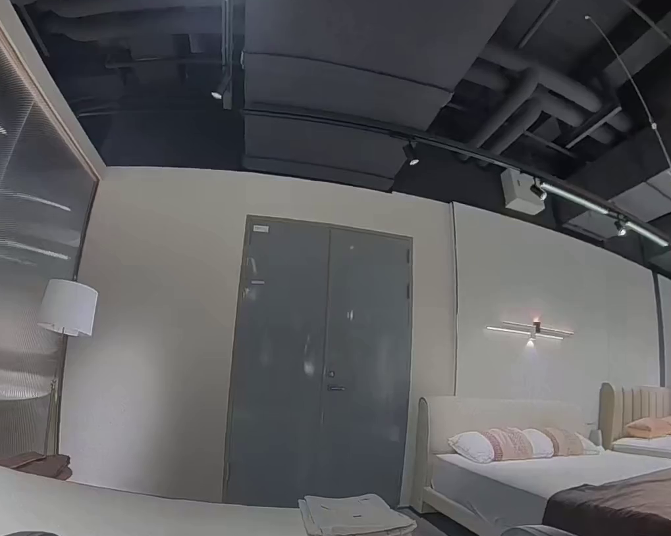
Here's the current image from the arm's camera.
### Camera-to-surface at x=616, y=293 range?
Its depth is about 12.7 feet.

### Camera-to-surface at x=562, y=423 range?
Its depth is about 9.6 feet.

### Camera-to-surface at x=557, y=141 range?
Its depth is about 12.6 feet.

